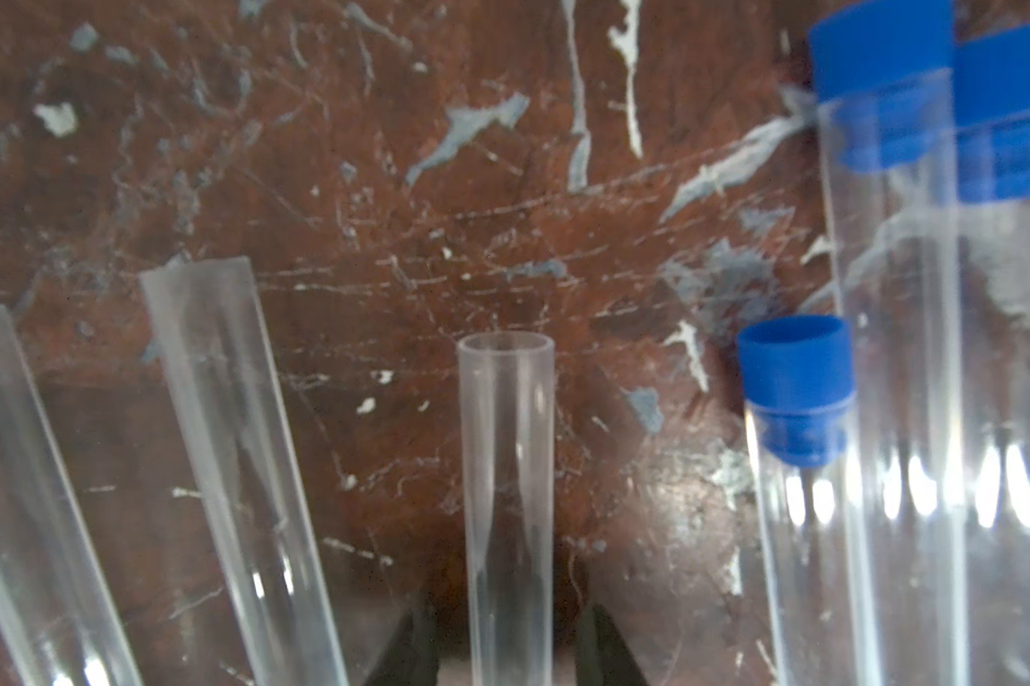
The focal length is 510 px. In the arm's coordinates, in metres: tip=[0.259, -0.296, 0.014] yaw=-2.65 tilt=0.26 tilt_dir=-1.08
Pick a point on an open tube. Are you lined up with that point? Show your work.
Open tube: pixel (507, 486)
Spot straight below the gripper: (505, 623)
Gap right in the picture ~ 0.001 m
Gap up in the picture ~ 0.027 m
Picture right, in the arm's axes = (cos(yaw), sin(yaw)) = (cos(-2.65), sin(-2.65)) = (-0.882, -0.472)
Picture up, in the arm's axes = (-sin(yaw), cos(yaw)) = (0.472, -0.882)
Move = gap right * picture right + gap up * picture up = 0.001 * (-0.882, -0.472) + 0.027 * (0.472, -0.882) = (0.012, -0.024) m
Goal = tip + move = (0.259, -0.296) + (0.012, -0.024) = (0.271, -0.320) m
Distance to move = sqrt(0.012**2 + (-0.024)**2) = 0.027 m
Lined up (within 0.02 m)? 0.027 >= 0.02, so no
